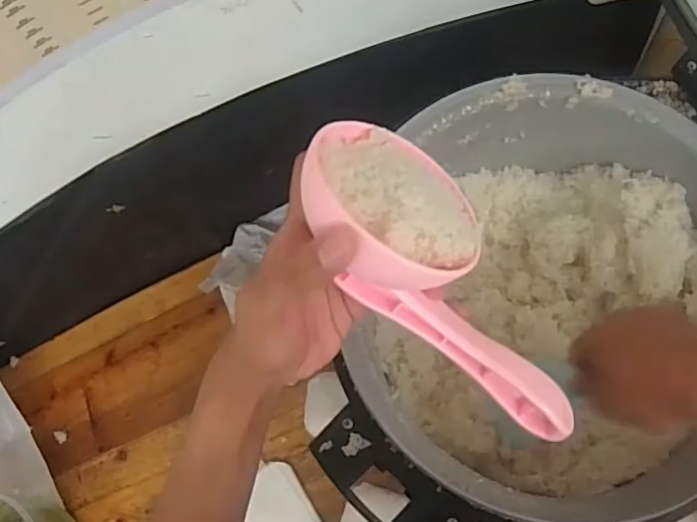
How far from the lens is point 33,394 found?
793mm

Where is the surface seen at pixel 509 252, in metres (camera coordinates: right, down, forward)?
(0.156, -0.010, 0.587)

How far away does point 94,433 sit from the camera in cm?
75.2

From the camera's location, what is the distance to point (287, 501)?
2.200 ft

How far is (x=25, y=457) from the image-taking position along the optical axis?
0.738m

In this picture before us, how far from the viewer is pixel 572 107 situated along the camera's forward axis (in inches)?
19.09

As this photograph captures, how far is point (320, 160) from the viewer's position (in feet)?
0.934

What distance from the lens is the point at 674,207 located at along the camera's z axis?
1.615ft

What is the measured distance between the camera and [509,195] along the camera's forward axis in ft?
1.945

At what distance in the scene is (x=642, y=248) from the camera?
499 millimetres
